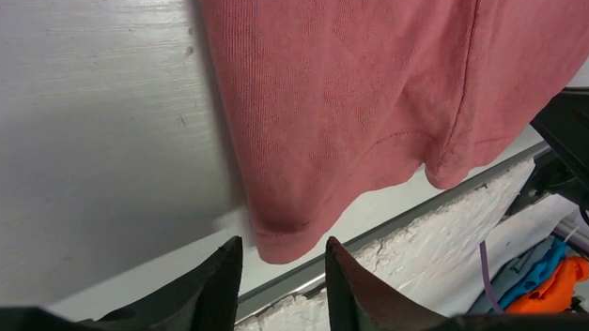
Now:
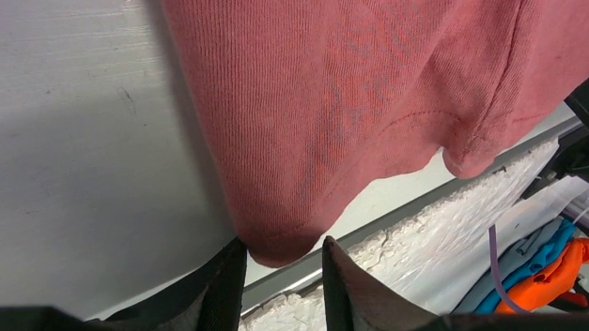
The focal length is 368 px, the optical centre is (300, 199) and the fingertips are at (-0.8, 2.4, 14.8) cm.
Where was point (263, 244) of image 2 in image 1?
[274, 242]
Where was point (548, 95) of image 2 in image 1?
[512, 119]
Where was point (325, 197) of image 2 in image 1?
[325, 201]
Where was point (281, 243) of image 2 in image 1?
[291, 240]
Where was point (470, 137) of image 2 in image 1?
[441, 151]
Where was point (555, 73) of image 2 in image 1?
[516, 101]
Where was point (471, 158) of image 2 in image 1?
[444, 170]
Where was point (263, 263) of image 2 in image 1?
[272, 262]
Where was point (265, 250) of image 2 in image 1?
[275, 248]
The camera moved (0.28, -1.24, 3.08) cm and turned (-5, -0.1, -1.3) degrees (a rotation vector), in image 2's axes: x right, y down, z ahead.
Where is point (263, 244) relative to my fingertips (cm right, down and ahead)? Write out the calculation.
Match in image 1: (274, 242)
Lens distortion: small
With the camera's turn undone = (274, 242) rotated by (5, 0.1, 1.3) degrees = (274, 209)
Parallax in y = 209 − 244 = -35 px
Pixels from centre = 209 − 199 = 10 px
Depth = (focal length × move down − pixels from centre × move ahead) / parallax = (368 × (-1.24) − 10 × 3.08) / (-35) = (-456.32 − 30.8) / (-35) = -487.12 / (-35) = 13.9 cm
Right of the camera = (x − centre x) × depth / focal length = (263 − 300) × 13.9 / 368 = -1.4 cm
Down from the camera = (y − centre y) × depth / focal length = (244 − 199) × 13.9 / 368 = 1.7 cm
Offset = (right, down, depth) − fingertips = (-1.4, 1.7, 13.9) − (-0.8, 2.4, 14.8) = (-0.6, -0.7, -0.9) cm
Between the fingers? maybe
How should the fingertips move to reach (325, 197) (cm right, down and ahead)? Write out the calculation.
Match in image 1: (325, 201)
Lens distortion: small
With the camera's turn undone = (325, 201) rotated by (5, 0.1, 1.3) degrees = (326, 169)
Parallax in y = 169 − 197 = -28 px
Pixels from centre = 169 − 199 = -30 px
Depth = (focal length × move down − pixels from centre × move ahead) / parallax = (368 × (-1.24) − (-30) × 3.08) / (-28) = (-456.32 − (-92.4)) / (-28) = -363.92 / (-28) = 13.0 cm
Right of the camera = (x − centre x) × depth / focal length = (325 − 300) × 13.0 / 368 = 0.9 cm
Down from the camera = (y − centre y) × depth / focal length = (197 − 199) × 13.0 / 368 = -0.1 cm
Offset = (right, down, depth) − fingertips = (0.9, -0.1, 13.0) − (-0.8, 2.4, 14.8) = (1.7, -2.5, -1.8) cm
Between the fingers? no
